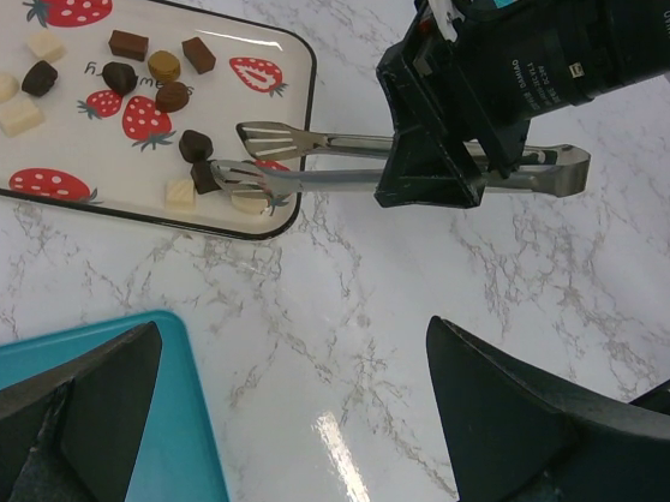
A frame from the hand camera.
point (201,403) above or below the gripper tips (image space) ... below
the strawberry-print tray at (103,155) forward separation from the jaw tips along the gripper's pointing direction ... 281 millimetres
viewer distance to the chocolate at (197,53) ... 481 millimetres
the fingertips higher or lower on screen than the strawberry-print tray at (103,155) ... lower
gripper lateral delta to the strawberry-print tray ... left by 176 millimetres
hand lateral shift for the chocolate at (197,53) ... left by 99 millimetres
